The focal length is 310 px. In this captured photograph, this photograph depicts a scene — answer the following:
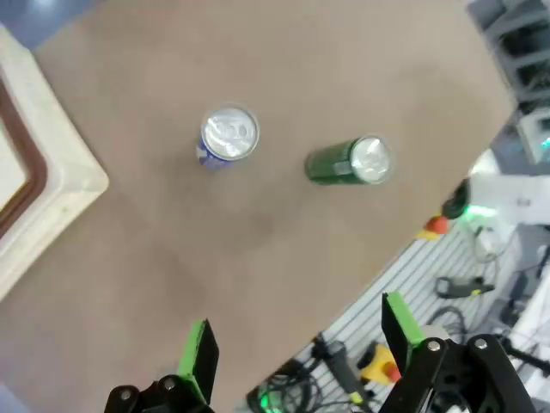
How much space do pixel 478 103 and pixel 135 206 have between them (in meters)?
0.67

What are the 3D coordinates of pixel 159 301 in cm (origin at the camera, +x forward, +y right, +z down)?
(38.9, -16.5, 10.7)

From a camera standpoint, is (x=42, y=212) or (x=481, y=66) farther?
(x=481, y=66)

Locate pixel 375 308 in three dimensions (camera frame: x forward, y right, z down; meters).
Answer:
(0.656, 0.213, 0.192)

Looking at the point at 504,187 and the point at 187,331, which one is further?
the point at 504,187

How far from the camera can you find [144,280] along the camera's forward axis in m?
0.38

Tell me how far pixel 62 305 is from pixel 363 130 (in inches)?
20.16

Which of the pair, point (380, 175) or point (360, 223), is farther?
point (360, 223)

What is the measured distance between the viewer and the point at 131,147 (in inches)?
14.03

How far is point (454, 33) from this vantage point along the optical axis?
0.51m

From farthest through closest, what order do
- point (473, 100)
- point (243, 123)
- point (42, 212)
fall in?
point (473, 100) > point (243, 123) > point (42, 212)

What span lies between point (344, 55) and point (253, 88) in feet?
0.53

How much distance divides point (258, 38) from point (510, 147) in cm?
244.8

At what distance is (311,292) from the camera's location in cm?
45.4

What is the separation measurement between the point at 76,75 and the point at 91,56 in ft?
0.11

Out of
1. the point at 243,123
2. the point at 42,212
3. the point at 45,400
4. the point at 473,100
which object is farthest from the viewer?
the point at 473,100

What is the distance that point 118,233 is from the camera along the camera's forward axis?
363mm

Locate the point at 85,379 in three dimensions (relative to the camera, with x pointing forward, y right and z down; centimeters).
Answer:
(36.2, -29.6, 23.7)

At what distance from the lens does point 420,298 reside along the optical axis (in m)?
0.69

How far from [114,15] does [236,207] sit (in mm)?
333

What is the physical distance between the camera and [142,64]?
34.6 cm

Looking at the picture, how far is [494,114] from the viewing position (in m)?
0.56

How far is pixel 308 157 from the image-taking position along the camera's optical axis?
431 mm
